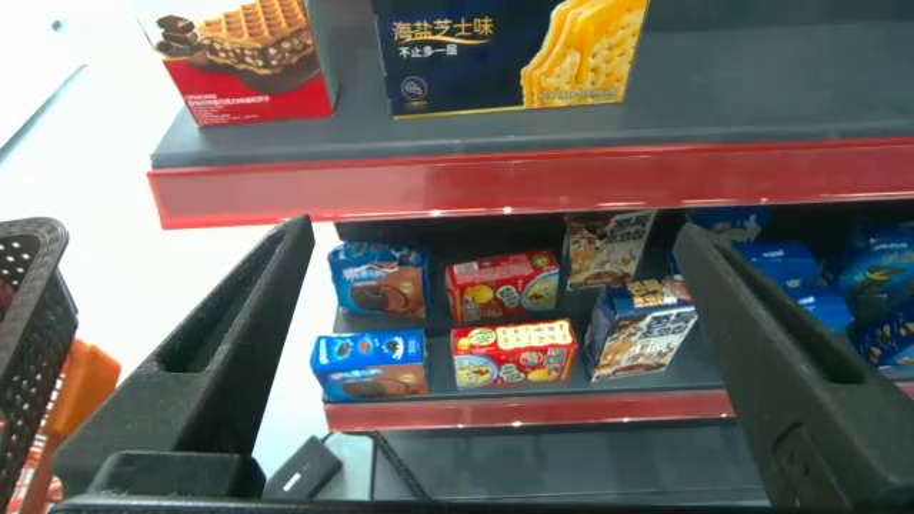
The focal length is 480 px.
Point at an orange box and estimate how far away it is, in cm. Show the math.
Location: (506, 354)
Opposite edges: (454, 359), (576, 348)
Span in pixels = sqrt((576 - 454)**2 + (359 - 348)**2) = 122 px
True span ~ 14.7 cm
Distance = focal length * true span / span in pixels = 480 * 14.7 / 122 = 57.8 cm
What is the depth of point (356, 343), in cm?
57.1
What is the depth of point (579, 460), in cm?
91.6
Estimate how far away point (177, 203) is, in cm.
30.9
